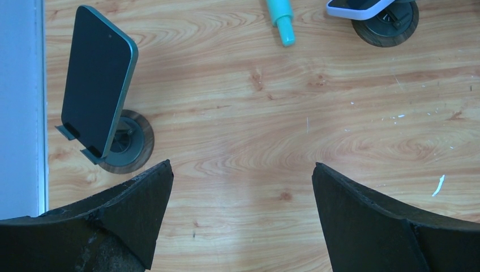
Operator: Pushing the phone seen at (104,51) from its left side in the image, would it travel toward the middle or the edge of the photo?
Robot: the middle
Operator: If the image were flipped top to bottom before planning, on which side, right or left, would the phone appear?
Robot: left
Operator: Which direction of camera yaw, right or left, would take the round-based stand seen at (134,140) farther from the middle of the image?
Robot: right
